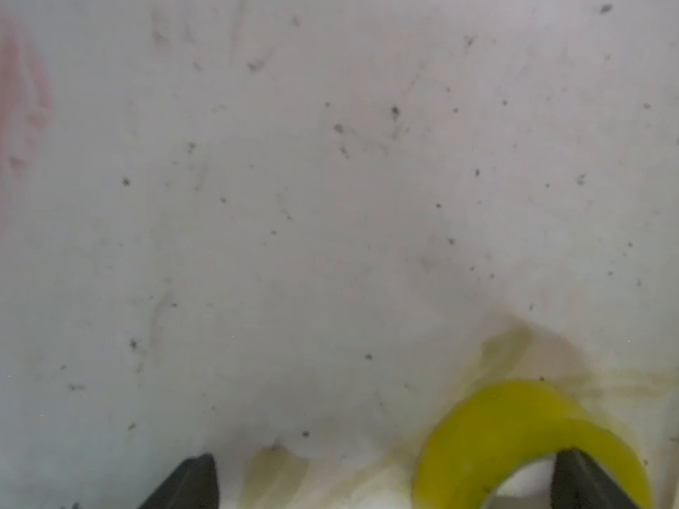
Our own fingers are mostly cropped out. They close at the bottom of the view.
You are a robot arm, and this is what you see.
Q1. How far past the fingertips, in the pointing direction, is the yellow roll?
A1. 0.9 centimetres.

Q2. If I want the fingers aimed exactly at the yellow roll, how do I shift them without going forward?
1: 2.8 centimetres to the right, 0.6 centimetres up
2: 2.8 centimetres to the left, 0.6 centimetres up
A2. 1

